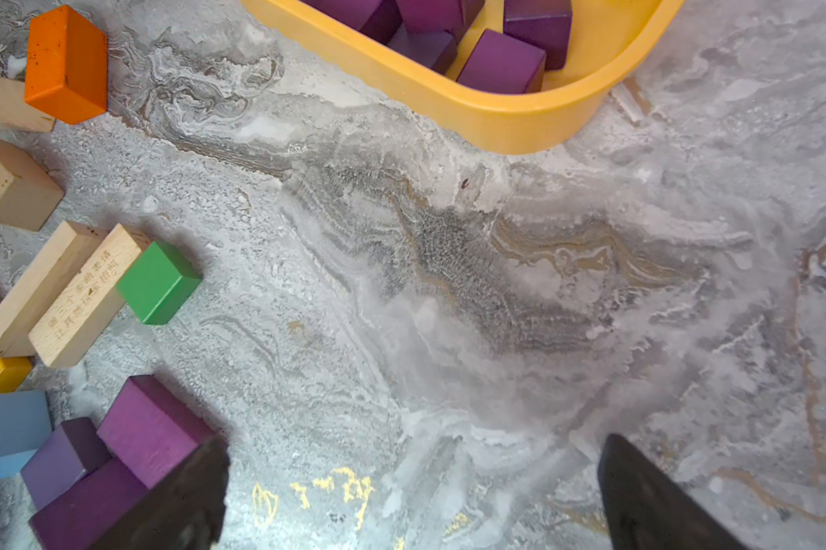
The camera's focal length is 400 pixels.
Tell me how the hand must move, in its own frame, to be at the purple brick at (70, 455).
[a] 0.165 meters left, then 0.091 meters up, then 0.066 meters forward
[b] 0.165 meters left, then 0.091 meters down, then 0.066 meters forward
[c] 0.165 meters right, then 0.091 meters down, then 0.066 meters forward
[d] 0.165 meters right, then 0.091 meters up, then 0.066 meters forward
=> [b] 0.165 meters left, then 0.091 meters down, then 0.066 meters forward
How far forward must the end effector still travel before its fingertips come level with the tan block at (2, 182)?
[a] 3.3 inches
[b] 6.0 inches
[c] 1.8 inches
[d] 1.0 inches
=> [b] 6.0 inches
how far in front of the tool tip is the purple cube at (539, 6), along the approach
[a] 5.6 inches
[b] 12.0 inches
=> [a] 5.6 inches
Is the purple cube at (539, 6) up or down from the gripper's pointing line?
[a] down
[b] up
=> [b] up
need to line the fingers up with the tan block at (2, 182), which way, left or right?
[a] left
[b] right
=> [a] left
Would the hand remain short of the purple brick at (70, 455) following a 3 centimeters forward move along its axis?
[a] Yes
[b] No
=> [a] Yes
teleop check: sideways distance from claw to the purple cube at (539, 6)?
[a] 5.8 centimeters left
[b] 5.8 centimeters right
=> [b] 5.8 centimeters right
